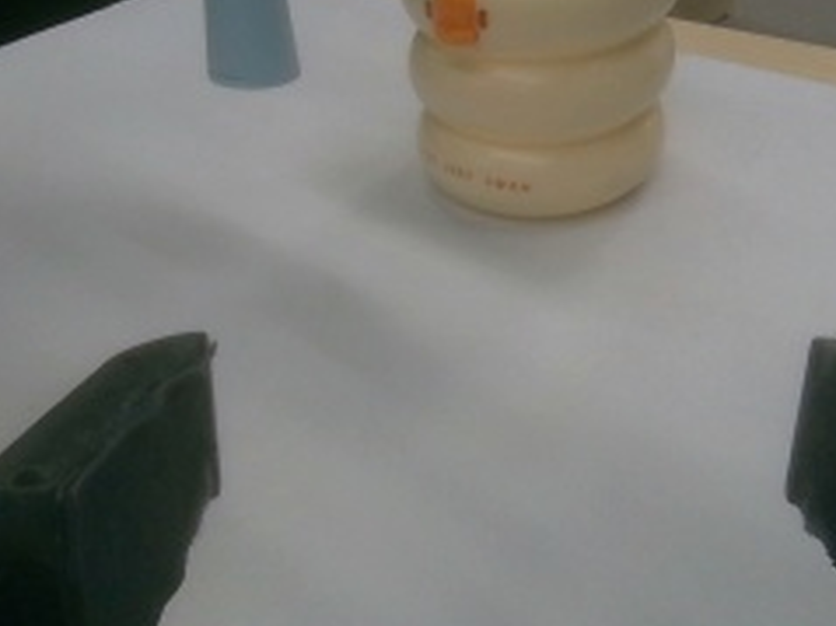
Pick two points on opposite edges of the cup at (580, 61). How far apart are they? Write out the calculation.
Actual size ≈ 9.8 cm
Opposite edges: (411, 61), (673, 61)
Size in the image = 673 − 411 = 262 px
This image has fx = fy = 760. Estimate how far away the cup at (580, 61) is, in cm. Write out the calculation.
Depth = focal length × actual size / size in the image = 760 × 9.8 / 262 = 28.4 cm
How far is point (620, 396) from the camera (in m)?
0.234
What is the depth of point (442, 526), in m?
0.205
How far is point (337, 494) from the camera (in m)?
0.215
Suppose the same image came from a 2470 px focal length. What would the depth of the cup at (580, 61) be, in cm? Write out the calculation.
Depth = focal length × actual size / size in the image = 2470 × 9.8 / 262 = 92.4 cm
